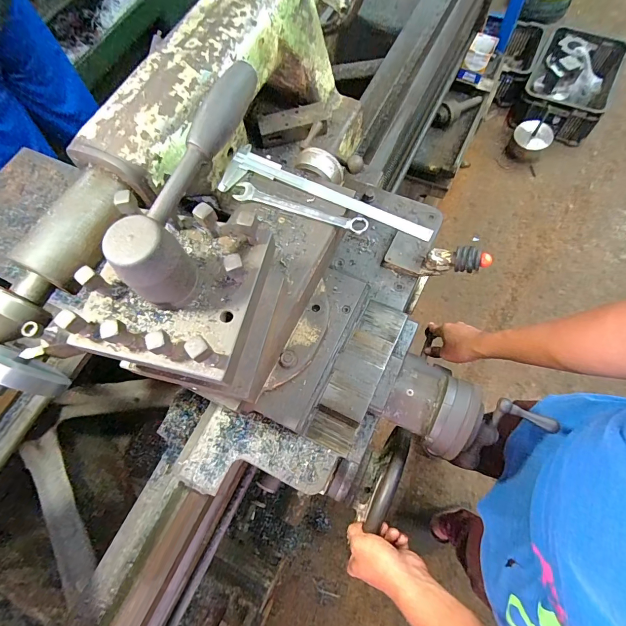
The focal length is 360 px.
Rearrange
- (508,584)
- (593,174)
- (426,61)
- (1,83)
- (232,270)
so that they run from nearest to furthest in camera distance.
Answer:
(232,270)
(508,584)
(426,61)
(1,83)
(593,174)

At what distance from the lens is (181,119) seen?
0.415m

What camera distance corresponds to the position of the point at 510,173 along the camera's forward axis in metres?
1.696

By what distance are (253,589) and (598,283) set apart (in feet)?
5.486

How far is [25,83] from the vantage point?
1.099 metres

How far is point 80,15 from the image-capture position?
1.748m

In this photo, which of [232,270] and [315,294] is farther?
[315,294]

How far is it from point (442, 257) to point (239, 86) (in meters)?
0.359

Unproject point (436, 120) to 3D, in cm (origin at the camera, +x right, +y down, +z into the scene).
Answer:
(40.8, -63.4, 120.6)

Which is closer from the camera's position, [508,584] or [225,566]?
[508,584]

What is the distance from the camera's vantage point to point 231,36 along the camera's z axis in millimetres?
452

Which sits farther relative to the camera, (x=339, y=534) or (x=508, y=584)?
(x=339, y=534)

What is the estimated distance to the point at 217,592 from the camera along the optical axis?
0.811m

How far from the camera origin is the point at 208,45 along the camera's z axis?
44.1 cm

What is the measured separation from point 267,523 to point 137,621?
2.728 feet

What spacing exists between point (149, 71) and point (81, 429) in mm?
695

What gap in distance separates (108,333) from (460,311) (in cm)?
144.8

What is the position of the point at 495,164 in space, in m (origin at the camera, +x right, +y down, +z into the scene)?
(0.856, -0.695, 1.712)

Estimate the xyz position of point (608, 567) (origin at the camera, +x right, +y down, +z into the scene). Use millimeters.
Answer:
(231, 199, 279)

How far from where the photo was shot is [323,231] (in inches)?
18.14

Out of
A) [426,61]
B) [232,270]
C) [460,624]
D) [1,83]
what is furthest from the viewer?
[1,83]

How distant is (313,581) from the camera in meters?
1.176

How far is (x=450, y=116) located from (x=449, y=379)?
3.512ft
